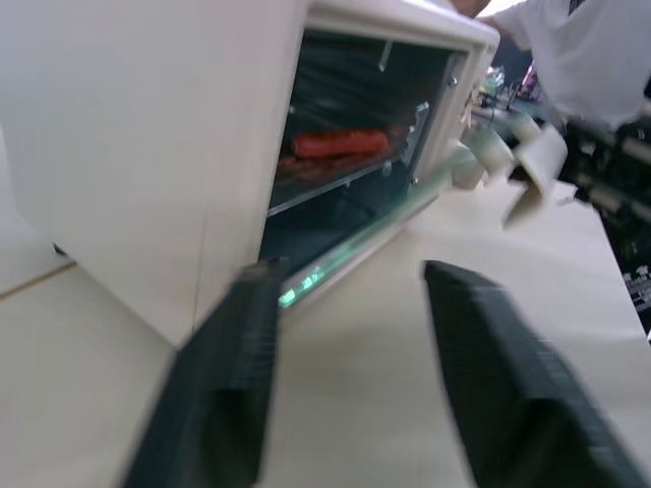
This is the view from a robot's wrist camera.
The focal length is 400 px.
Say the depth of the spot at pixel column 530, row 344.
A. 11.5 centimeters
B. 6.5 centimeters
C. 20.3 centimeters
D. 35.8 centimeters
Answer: B
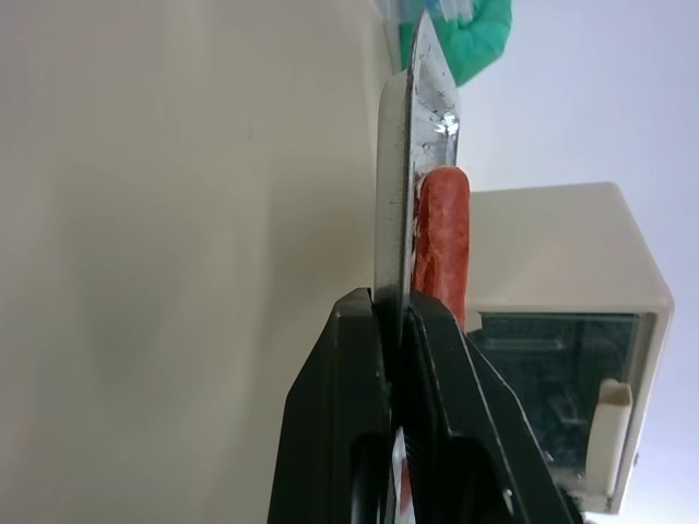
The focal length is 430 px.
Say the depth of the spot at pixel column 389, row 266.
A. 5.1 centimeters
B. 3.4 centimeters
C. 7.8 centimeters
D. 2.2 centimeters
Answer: C
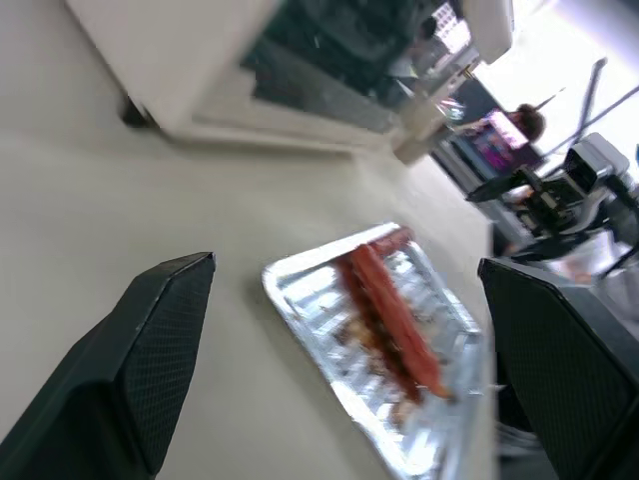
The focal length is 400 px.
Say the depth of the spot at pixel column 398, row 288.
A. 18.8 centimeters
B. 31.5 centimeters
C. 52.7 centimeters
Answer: B
